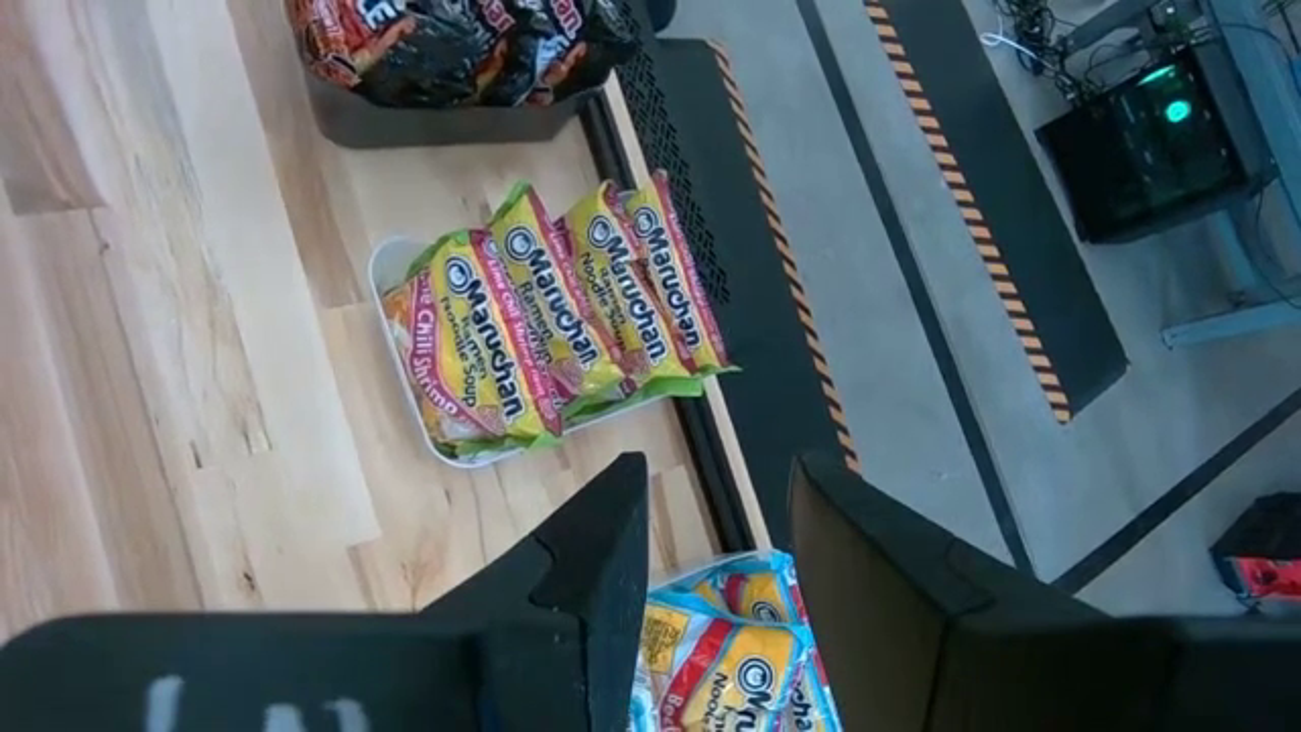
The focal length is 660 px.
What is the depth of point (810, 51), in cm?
185.7
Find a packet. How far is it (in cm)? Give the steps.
Location: (576, 352)
Edges: (502, 204), (599, 397)
Span in pixels = √((599 − 502)² + (397 − 204)²) = 216 px
True span ≈ 13.0 cm
Depth = focal length × true span / span in pixels = 660 × 13.0 / 216 = 39.7 cm
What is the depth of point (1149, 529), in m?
2.041
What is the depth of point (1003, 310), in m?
1.977
